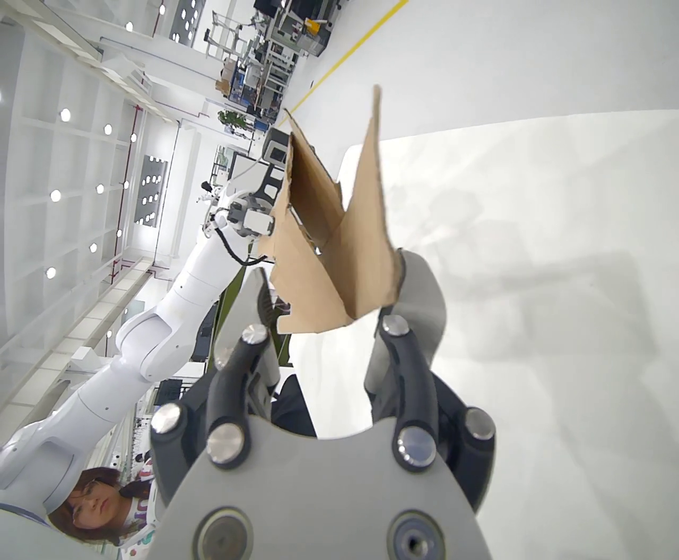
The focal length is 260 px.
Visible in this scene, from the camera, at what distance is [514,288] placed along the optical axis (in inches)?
9.03

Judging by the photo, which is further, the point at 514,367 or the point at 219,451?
the point at 514,367

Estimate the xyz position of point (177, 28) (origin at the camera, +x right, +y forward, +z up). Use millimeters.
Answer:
(-3441, 5083, 5169)

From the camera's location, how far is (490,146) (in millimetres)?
278

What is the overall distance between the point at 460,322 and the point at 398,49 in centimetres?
193.0

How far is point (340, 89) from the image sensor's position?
2.15 metres

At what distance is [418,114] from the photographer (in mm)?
1274

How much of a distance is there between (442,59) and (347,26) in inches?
70.67

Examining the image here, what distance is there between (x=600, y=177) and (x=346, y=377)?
43.8 centimetres

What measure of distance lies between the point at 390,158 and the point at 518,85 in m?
0.85

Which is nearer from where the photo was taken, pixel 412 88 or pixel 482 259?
pixel 482 259

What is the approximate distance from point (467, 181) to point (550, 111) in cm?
84.3

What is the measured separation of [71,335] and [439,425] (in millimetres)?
6374

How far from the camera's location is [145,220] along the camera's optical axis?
5538 millimetres

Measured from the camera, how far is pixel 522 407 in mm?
202

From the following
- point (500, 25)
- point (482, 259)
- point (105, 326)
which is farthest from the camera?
point (105, 326)

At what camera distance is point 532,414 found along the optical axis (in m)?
0.19

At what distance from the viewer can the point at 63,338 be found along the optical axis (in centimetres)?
406.9

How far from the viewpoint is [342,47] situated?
7.672 feet

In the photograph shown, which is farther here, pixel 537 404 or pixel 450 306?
pixel 450 306

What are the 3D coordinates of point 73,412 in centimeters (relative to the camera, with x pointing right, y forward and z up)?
(-44.6, 38.2, -25.8)

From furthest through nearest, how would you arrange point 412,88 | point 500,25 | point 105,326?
point 105,326 > point 412,88 > point 500,25

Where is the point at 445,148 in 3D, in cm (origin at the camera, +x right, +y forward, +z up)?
(15.6, 34.4, 16.1)
